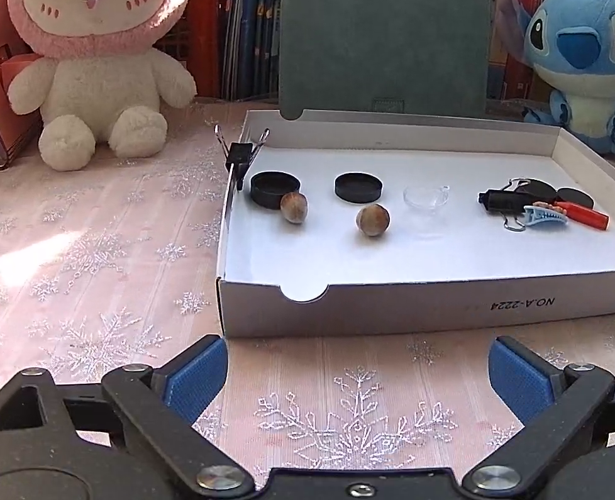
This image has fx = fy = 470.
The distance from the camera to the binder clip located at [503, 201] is 31.0 cm.
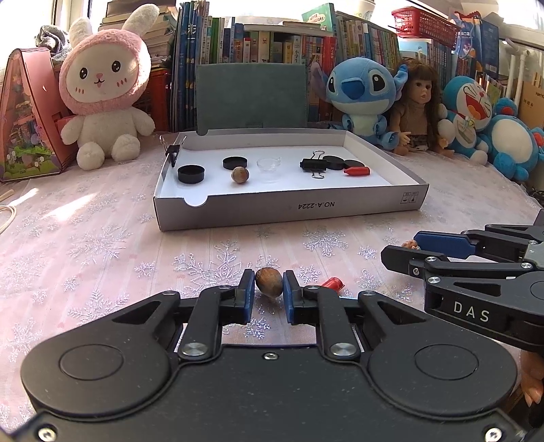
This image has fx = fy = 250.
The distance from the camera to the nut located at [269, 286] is 14.9 cm.
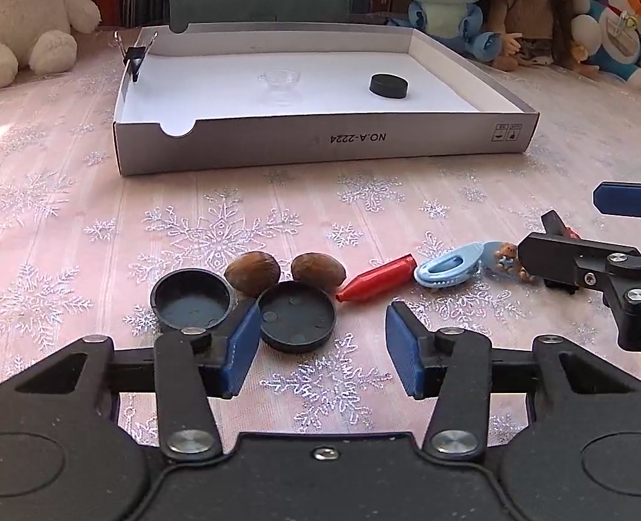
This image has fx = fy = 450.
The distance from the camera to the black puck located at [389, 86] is 36.1 cm.
